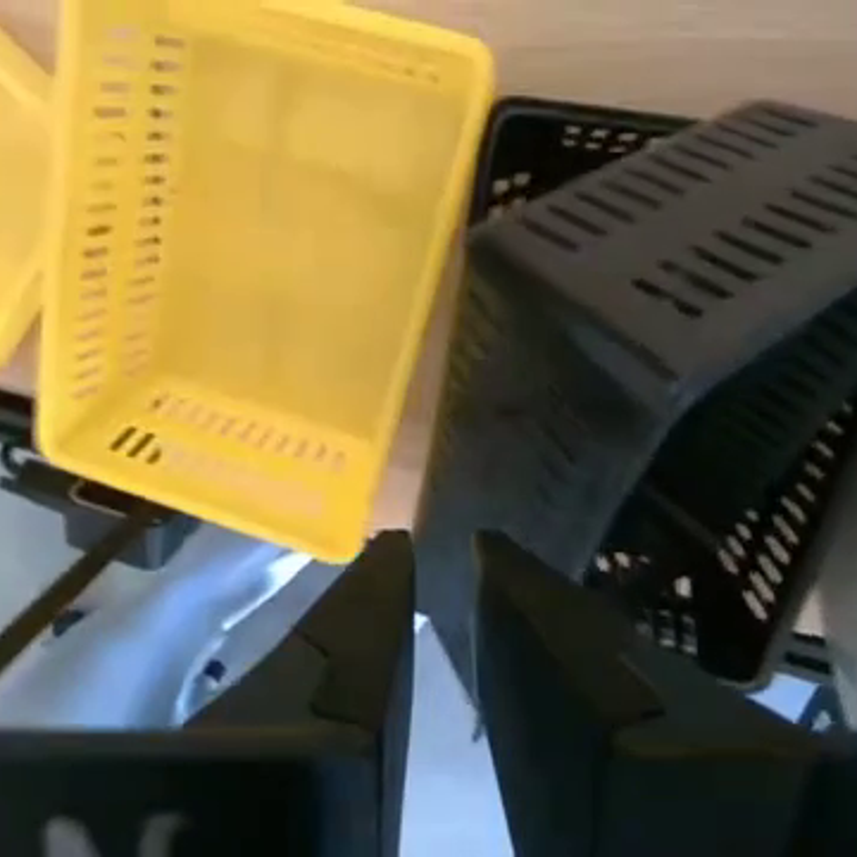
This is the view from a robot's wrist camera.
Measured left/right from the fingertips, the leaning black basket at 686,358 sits three centimetres to the right.
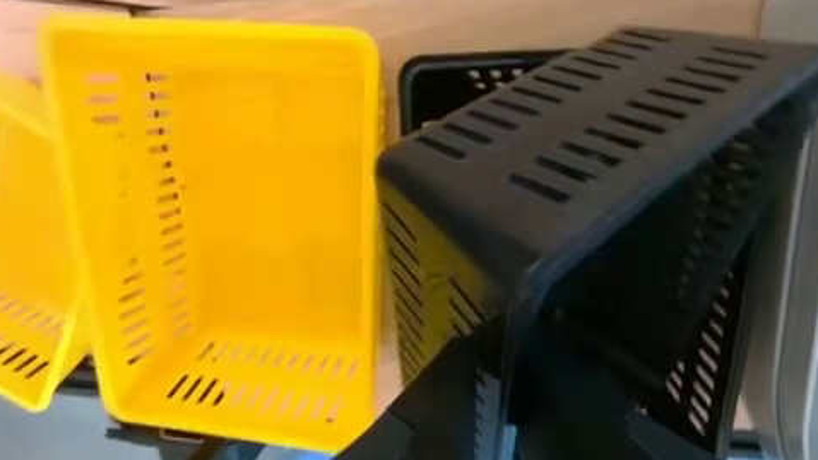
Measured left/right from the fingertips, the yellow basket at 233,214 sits eleven centimetres to the left.
